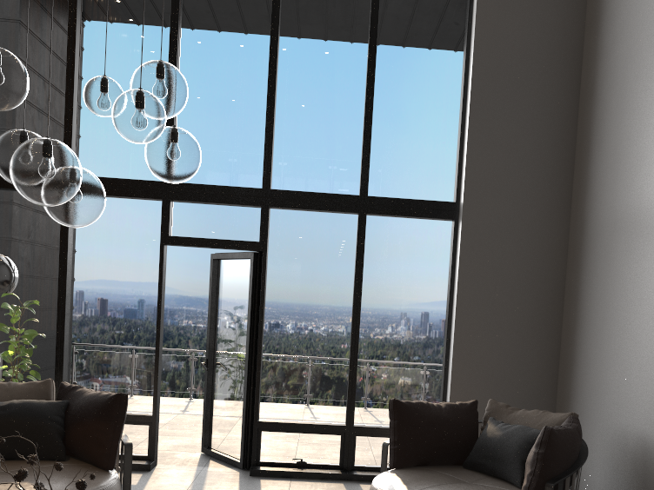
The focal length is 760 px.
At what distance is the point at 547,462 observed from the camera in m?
4.38

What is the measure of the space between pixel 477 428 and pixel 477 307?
136cm

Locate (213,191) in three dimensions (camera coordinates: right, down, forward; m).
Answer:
(-0.98, -0.45, 6.83)

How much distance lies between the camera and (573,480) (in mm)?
4533

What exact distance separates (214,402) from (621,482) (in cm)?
393

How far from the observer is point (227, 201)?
269 inches

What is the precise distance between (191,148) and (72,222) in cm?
59

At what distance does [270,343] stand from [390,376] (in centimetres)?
113

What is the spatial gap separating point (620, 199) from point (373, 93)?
241cm

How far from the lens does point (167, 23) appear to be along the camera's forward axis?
7049 mm

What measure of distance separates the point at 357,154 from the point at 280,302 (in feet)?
4.91

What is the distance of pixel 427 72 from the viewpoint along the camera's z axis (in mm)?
7027

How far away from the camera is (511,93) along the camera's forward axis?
22.1ft

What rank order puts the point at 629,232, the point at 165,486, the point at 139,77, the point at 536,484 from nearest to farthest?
1. the point at 139,77
2. the point at 536,484
3. the point at 629,232
4. the point at 165,486

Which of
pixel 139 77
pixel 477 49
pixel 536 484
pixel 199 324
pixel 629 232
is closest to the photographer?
pixel 139 77

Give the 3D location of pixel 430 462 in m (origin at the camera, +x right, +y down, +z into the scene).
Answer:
(0.75, 1.58, 5.37)

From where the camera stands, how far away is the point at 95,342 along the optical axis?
6.83 metres

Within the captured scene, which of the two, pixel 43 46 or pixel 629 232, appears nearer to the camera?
pixel 629 232

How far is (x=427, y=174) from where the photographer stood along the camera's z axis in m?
6.96

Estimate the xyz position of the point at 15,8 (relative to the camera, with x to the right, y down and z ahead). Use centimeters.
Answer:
(-267, -200, 705)

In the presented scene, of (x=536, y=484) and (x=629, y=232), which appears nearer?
(x=536, y=484)

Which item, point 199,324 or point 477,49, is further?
point 199,324

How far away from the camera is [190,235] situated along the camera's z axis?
6.91 meters
